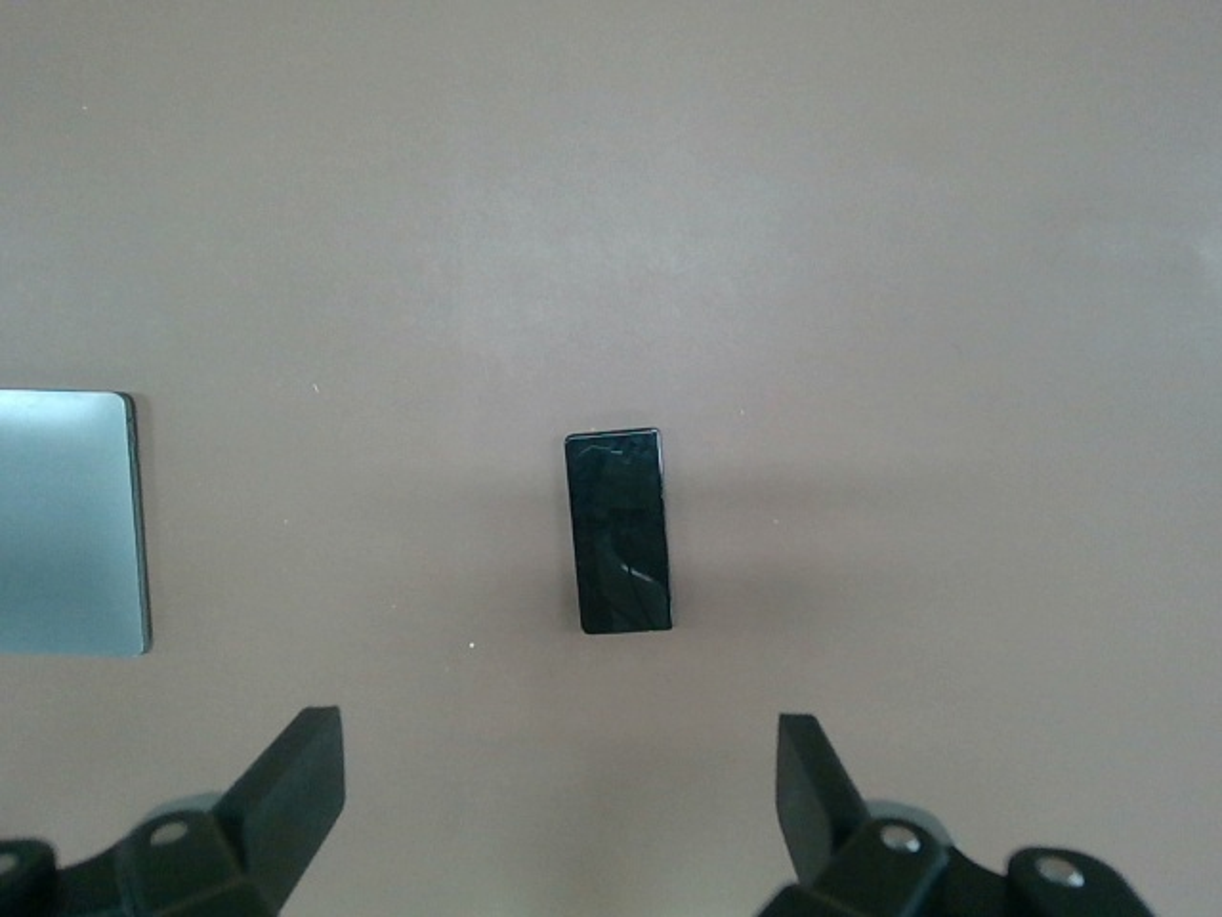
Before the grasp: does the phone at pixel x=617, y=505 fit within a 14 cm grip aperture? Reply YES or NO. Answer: YES
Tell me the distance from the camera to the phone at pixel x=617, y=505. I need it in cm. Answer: 56.3
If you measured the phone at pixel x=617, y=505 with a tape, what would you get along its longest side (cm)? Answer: 15.4
